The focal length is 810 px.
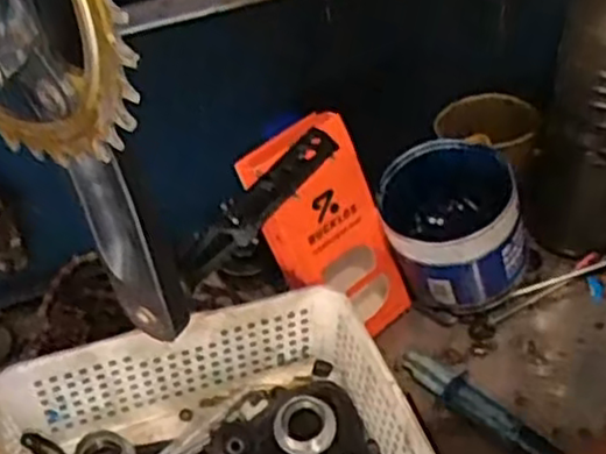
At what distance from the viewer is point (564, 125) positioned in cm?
57.9

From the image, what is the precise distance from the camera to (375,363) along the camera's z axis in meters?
0.548

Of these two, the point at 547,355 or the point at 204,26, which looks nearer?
the point at 204,26

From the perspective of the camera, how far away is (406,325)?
65.7 centimetres

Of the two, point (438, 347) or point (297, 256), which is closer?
point (297, 256)

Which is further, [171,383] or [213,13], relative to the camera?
[171,383]

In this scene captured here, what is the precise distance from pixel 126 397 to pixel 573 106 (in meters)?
0.375

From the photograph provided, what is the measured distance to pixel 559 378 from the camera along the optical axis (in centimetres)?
60.5

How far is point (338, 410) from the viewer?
1.926ft

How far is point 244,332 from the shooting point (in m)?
0.588

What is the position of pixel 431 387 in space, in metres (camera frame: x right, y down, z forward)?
(0.097, 0.121, 0.612)

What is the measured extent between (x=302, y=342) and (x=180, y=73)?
216mm

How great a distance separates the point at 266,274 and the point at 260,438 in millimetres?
158

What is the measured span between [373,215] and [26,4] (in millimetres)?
400

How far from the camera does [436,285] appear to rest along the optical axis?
1.996 feet

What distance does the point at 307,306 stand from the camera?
0.591m

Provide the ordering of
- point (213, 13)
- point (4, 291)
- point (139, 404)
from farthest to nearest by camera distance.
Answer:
point (4, 291) > point (139, 404) > point (213, 13)

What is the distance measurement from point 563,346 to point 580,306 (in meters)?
0.041

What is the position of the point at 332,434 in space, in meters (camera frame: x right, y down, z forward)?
(0.021, 0.148, 0.581)

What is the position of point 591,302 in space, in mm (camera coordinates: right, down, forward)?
(232, 60, 647)

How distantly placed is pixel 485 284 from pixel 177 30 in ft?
0.944

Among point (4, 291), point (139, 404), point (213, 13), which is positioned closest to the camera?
point (213, 13)

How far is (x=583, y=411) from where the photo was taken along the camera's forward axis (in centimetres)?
58.4
